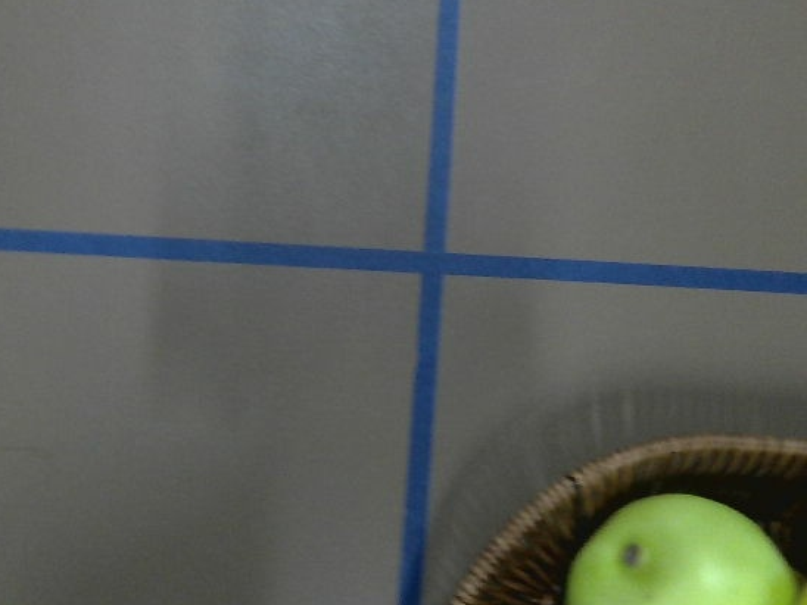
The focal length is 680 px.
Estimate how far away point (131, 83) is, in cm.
29.8
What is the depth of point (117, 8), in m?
0.302
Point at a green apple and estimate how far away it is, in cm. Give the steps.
Position in the image: (678, 576)
Edge pixels: (569, 574), (794, 574)
Size in pixels = 794 - 569 = 225 px
Real size ≈ 7.5 cm
Distance from the camera = focal length × real size / size in pixels = 680 × 7.5 / 225 = 22.7 cm
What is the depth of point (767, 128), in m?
0.331
